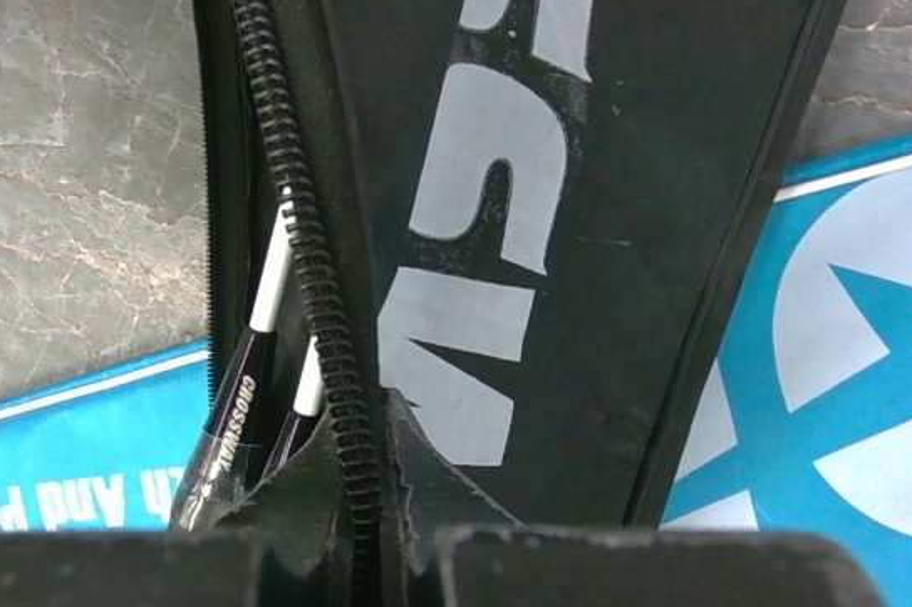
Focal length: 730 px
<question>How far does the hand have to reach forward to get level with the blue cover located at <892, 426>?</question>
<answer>1.9 cm.</answer>
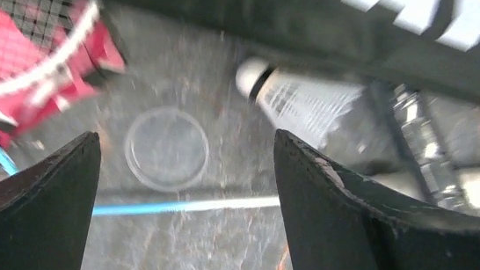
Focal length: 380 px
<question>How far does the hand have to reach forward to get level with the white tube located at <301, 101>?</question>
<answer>7.9 cm.</answer>
